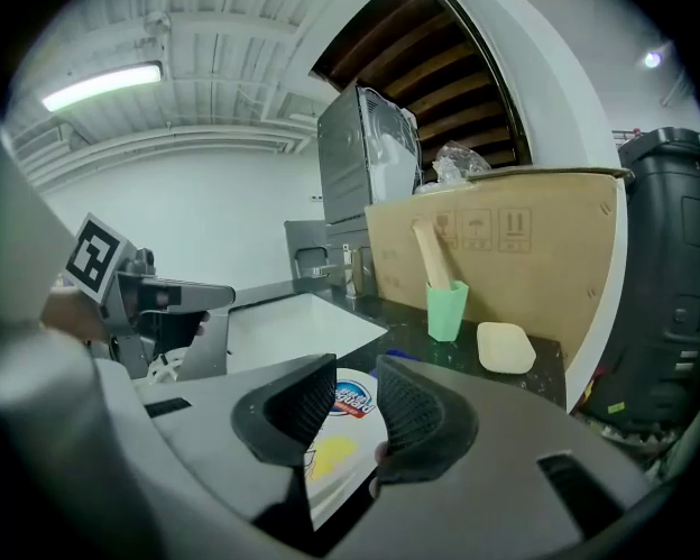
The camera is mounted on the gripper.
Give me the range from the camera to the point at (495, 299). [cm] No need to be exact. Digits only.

24

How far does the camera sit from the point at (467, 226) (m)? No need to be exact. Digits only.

0.24

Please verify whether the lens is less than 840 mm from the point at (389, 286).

Yes

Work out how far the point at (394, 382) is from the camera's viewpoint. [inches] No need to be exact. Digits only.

3

